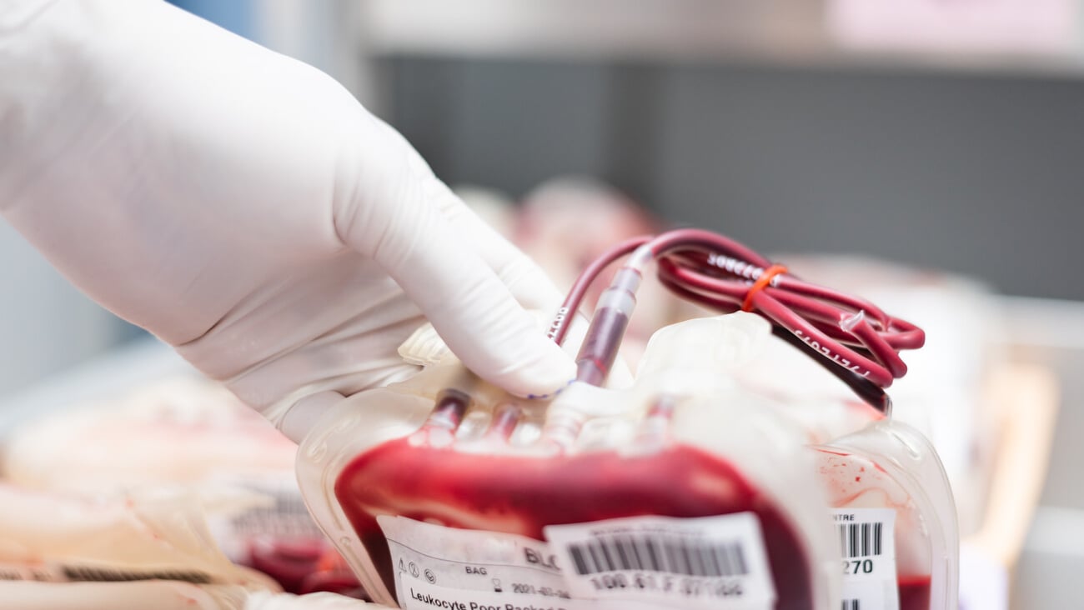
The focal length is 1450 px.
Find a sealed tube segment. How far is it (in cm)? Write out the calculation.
Position in the image: (607, 327)
Edges: (585, 382), (631, 267)
Apparent size = sqrt((631 - 585)**2 + (382 - 267)**2) = 124 px
Physical size ~ 3.0 cm
Distance = focal length * physical size / apparent size = 1450 * 3.0 / 124 = 35.1 cm
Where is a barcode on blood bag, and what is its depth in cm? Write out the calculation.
Position in the image: (657, 557)
Edges: (568, 552), (746, 562)
Apparent size = sqrt((746 - 568)**2 + (562 - 552)**2) = 178 px
Physical size ~ 3.8 cm
Distance = focal length * physical size / apparent size = 1450 * 3.8 / 178 = 31.0 cm
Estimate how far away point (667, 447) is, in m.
0.302
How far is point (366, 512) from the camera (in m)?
0.332
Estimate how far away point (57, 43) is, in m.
0.309
